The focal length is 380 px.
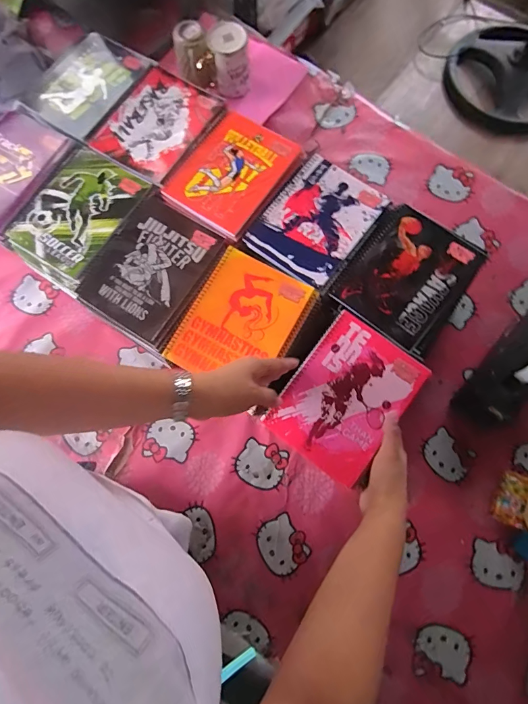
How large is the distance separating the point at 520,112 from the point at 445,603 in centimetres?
132.7

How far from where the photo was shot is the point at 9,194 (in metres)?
0.633

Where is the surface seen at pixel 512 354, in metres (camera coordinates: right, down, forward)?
(0.381, 0.004, 0.584)

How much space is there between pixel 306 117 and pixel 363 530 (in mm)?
771

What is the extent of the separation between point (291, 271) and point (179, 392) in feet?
0.945

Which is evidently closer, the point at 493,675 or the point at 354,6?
the point at 493,675

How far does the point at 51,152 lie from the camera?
644 millimetres

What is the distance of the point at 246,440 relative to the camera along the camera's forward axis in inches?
24.86

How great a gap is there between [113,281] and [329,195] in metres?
0.366

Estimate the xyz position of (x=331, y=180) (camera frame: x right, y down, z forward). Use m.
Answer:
(0.111, -0.280, 0.620)

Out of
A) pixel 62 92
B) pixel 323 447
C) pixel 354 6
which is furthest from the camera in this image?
pixel 354 6

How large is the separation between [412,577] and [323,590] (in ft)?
0.801

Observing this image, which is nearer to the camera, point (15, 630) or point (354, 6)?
point (15, 630)

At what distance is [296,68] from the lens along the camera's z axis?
807mm

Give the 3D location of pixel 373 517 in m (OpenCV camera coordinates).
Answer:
(0.131, 0.199, 0.458)

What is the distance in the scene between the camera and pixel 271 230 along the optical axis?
0.604 metres

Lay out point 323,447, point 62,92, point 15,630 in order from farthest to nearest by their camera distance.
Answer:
point 62,92 > point 323,447 > point 15,630

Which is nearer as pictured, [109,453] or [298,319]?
[298,319]

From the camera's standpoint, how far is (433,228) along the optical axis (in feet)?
1.950

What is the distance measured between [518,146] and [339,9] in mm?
667

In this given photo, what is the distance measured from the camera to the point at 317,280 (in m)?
0.580

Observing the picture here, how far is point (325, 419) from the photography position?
1.733 feet

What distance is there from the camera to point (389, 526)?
43.8cm
